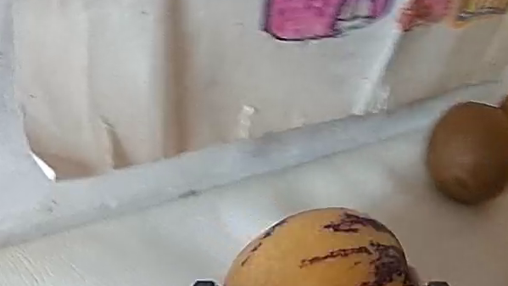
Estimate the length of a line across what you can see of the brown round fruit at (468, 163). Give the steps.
Real size ≈ 5.7 cm
Edges: (457, 200), (488, 105)
Size in the image = √((488 − 457)² + (200 − 105)²) = 100 px
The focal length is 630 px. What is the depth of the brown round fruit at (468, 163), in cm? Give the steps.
Distance = focal length × real size / size in the image = 630 × 5.7 / 100 = 35.9 cm
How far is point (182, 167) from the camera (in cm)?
25.5
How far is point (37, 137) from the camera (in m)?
0.165
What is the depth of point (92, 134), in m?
0.181
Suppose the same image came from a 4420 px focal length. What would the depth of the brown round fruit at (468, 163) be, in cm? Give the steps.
Distance = focal length × real size / size in the image = 4420 × 5.7 / 100 = 251.9 cm
